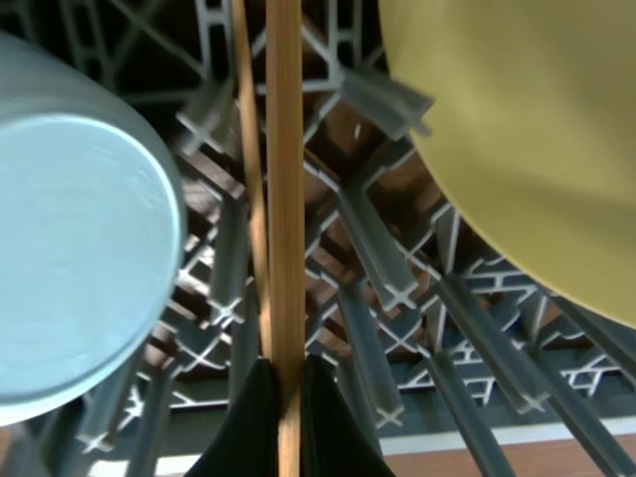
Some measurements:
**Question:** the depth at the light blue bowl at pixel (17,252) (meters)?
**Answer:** Approximately 0.100 meters

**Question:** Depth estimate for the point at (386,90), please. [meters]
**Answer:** Approximately 0.127 meters

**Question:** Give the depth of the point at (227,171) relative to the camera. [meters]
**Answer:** Approximately 0.197 meters

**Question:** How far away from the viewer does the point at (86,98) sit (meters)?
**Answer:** Approximately 0.107 meters

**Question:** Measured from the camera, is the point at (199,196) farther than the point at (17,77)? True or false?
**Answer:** True

